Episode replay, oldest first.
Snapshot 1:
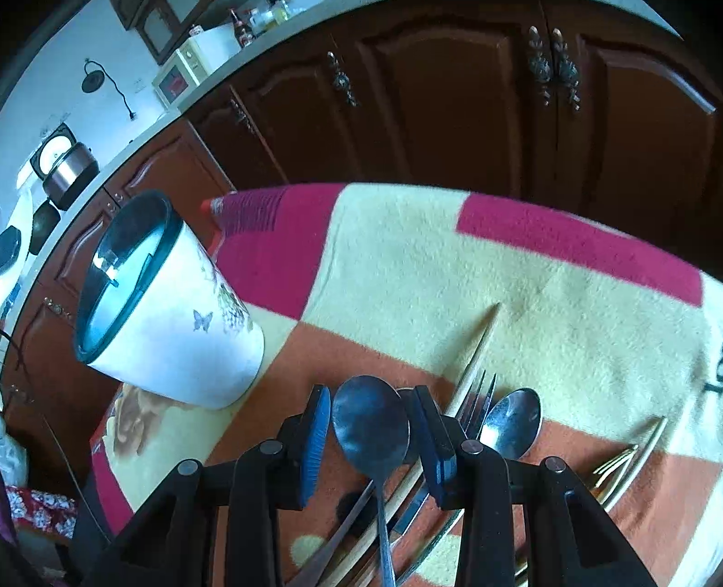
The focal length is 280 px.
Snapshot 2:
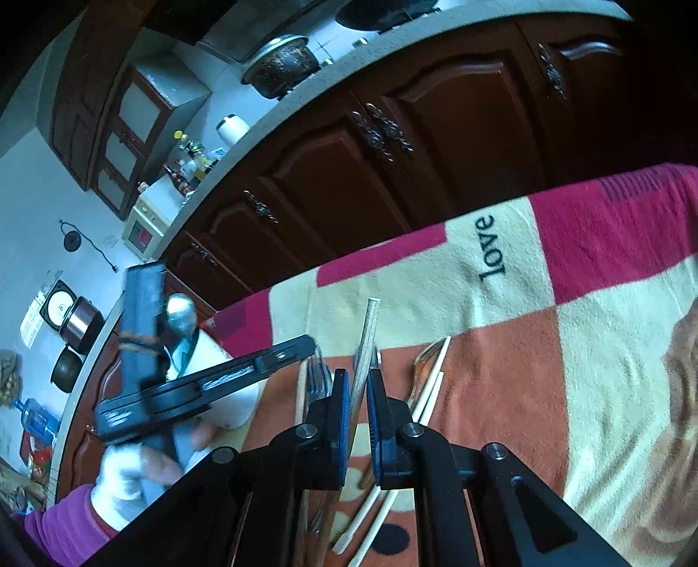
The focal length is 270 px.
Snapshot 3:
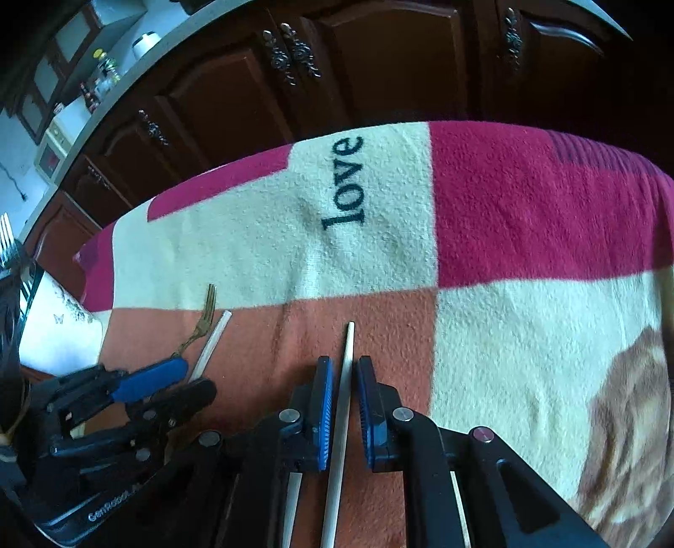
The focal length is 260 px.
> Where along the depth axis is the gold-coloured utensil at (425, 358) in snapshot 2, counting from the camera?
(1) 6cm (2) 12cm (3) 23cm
3
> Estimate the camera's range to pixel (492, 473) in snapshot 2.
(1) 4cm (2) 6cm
2
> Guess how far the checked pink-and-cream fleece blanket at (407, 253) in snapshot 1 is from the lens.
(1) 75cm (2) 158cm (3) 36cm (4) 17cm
4
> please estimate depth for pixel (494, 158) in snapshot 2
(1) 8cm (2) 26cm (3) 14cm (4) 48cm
4
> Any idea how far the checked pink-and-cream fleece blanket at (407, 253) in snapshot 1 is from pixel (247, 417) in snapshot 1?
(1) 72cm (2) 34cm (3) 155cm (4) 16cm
4
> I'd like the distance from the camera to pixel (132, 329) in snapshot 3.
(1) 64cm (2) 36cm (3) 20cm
3
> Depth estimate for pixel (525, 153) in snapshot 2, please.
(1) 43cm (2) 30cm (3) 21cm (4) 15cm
1
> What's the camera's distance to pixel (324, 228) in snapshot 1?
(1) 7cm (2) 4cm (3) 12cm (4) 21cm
4
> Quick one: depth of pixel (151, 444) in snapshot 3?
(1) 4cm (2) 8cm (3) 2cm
2
